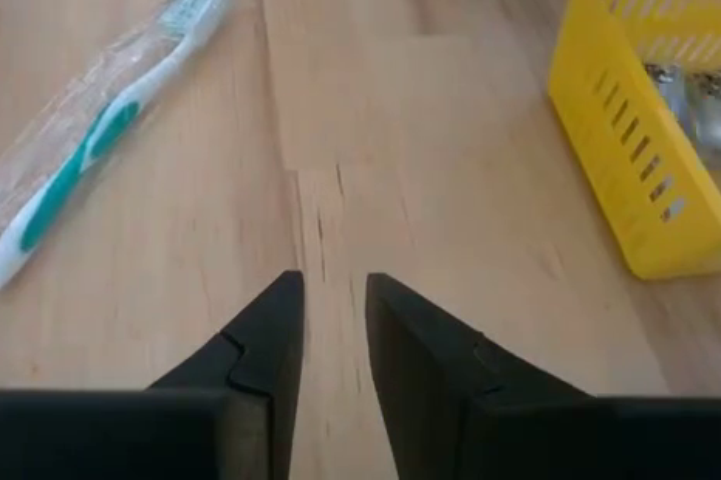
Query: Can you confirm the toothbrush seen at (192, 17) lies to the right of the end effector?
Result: no
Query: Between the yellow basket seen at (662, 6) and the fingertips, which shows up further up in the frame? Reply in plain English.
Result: The yellow basket seen at (662, 6) is further up in the frame.
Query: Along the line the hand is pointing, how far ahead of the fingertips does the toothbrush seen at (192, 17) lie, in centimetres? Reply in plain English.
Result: In the gripper's forward direction, the gap from the tips to the toothbrush seen at (192, 17) measures 14.2 cm.
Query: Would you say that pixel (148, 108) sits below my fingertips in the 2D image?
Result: No.
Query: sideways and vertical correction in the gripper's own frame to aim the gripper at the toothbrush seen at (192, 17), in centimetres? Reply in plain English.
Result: In the end effector's frame, pointing the fingers straight at the toothbrush seen at (192, 17) calls for a shift of 5.7 cm to the left and 5.5 cm up.
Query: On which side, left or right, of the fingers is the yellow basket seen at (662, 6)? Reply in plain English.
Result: With the gripper as reference, the yellow basket seen at (662, 6) sits to the right.
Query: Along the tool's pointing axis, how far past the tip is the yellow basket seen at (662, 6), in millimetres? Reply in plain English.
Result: Along the tool axis, the yellow basket seen at (662, 6) sits beyond the tool tip by 107 mm.
